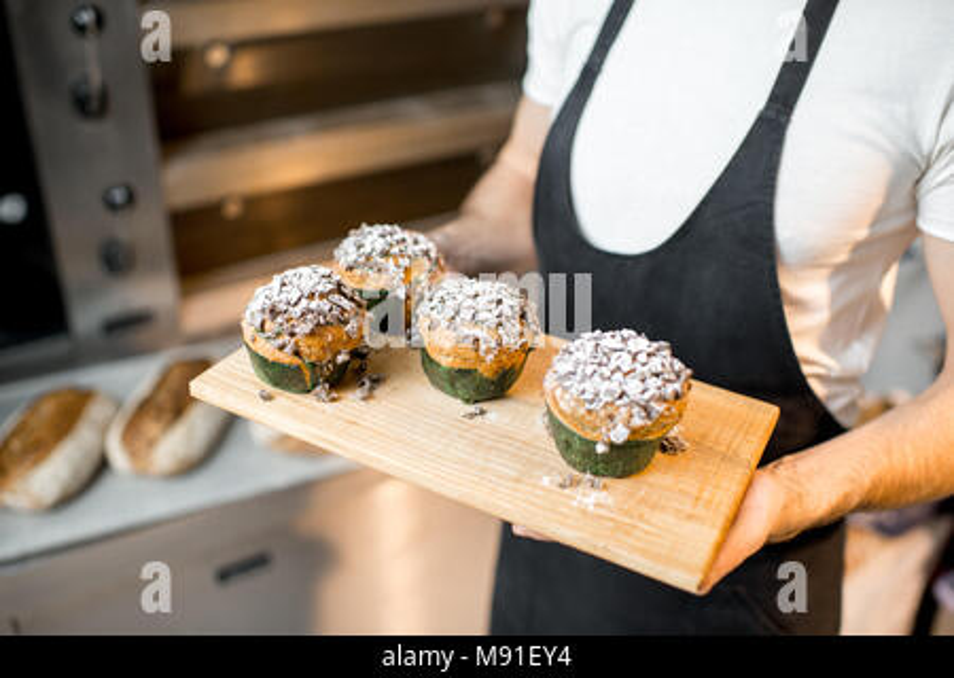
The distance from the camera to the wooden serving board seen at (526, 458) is 78 centimeters.
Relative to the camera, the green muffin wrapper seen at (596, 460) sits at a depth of 75 centimeters.
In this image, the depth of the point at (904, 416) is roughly 79 centimeters.
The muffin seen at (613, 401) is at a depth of 75 centimeters.
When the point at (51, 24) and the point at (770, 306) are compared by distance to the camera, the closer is the point at (770, 306).
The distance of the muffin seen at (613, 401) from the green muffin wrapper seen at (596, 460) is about 4 centimeters.
